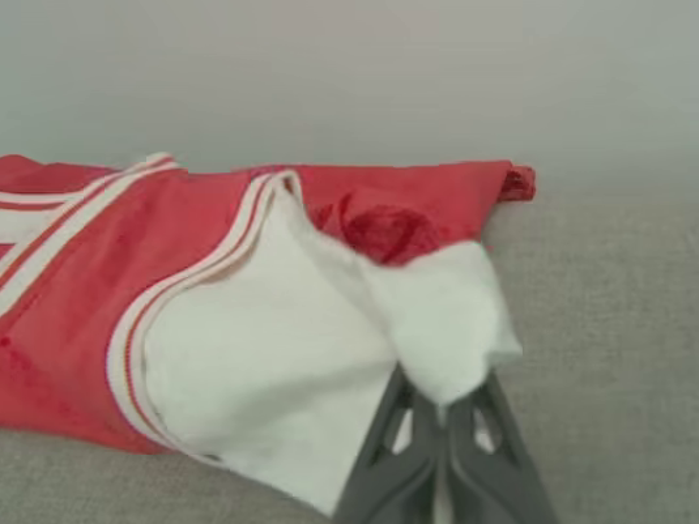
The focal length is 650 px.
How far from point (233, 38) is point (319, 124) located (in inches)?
2.72

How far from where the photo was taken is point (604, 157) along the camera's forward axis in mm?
396

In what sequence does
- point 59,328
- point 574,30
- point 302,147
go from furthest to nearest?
point 302,147
point 574,30
point 59,328

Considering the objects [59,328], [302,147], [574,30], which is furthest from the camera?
[302,147]

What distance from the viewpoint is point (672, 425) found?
17.6 cm

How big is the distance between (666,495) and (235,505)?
0.415 feet

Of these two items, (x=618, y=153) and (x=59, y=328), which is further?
(x=618, y=153)

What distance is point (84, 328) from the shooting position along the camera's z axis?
208 millimetres

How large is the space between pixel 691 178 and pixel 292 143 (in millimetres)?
259

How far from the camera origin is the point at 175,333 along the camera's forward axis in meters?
0.164

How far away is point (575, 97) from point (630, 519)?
276mm

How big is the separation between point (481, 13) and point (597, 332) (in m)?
0.212

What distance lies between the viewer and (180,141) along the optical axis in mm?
452

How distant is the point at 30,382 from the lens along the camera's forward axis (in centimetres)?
23.6

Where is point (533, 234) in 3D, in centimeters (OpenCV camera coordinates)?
(7.6, -1.2, 25.9)

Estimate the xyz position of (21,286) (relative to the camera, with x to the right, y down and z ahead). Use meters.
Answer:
(-0.116, 0.010, 0.244)

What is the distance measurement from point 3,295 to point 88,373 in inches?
2.96

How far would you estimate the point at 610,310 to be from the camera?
217mm

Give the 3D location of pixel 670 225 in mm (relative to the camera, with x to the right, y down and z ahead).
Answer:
(129, -16, 245)

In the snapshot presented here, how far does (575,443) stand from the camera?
0.180 meters

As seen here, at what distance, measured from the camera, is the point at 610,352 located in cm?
20.2

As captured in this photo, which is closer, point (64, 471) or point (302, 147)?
point (64, 471)

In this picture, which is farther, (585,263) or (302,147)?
(302,147)
